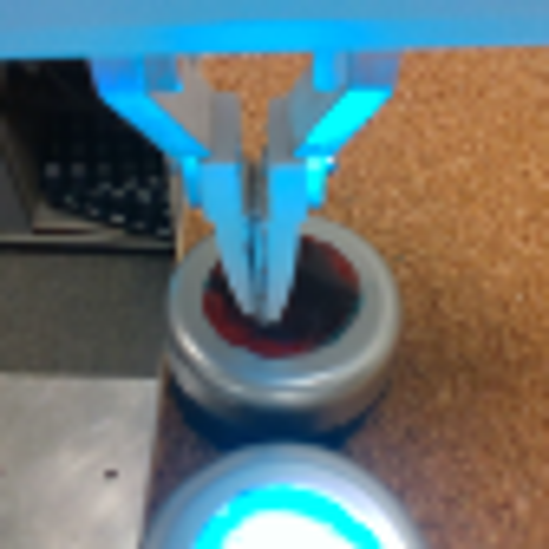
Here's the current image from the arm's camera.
1. From this vantage point, how far off is point (62, 382)?
67.5 centimetres
2. Report the depth value at point (16, 186).
166.1 centimetres
3. In this picture, how far from the camera is point (316, 486)?
15.5 centimetres
4. Depth comparison between point (62, 94) and point (447, 205): which is farther?
point (62, 94)
5. Ranking point (81, 153) and point (179, 343) by distance from the camera, which comes out farther?
point (81, 153)
